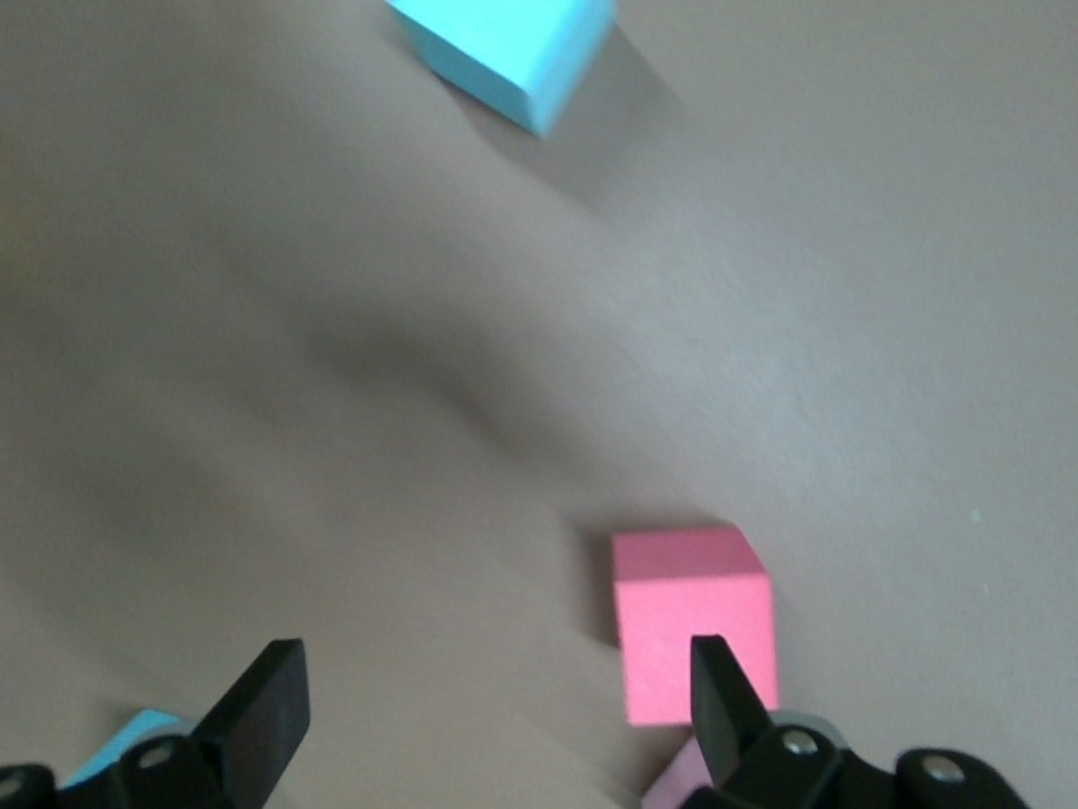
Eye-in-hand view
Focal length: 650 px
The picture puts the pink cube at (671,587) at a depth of 10 inches.
